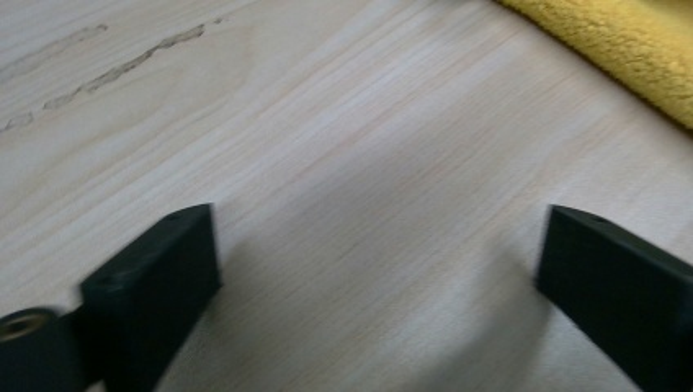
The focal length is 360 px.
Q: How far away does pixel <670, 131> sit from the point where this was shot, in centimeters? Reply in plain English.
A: The estimated depth of pixel <670, 131> from the camera is 11.8 centimeters.
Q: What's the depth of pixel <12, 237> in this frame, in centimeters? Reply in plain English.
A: Measured from the camera, pixel <12, 237> is 10.4 centimeters away.
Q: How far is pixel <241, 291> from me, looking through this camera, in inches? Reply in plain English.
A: The distance from the camera to pixel <241, 291> is 3.9 inches.
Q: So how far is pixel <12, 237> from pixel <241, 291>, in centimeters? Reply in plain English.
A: The 3D distance between pixel <12, 237> and pixel <241, 291> comes to 7.1 centimeters.
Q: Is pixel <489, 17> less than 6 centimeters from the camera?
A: no
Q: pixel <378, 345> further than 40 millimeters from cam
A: yes
